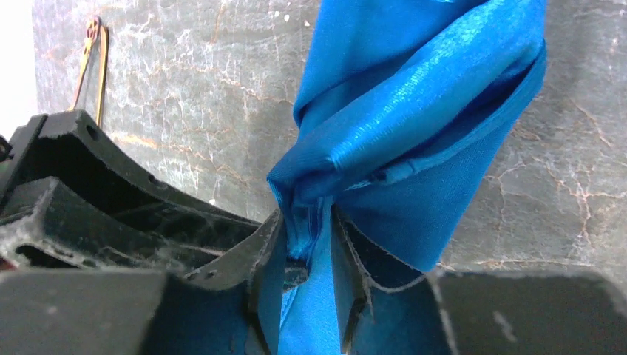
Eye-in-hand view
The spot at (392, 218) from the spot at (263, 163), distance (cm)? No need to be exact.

9 centimetres

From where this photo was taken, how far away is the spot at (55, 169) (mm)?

114 millimetres

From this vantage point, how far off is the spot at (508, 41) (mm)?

91 millimetres

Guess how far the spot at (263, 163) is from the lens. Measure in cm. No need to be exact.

19 centimetres

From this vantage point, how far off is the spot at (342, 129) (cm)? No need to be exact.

11 centimetres

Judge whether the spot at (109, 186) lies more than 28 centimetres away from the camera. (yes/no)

no

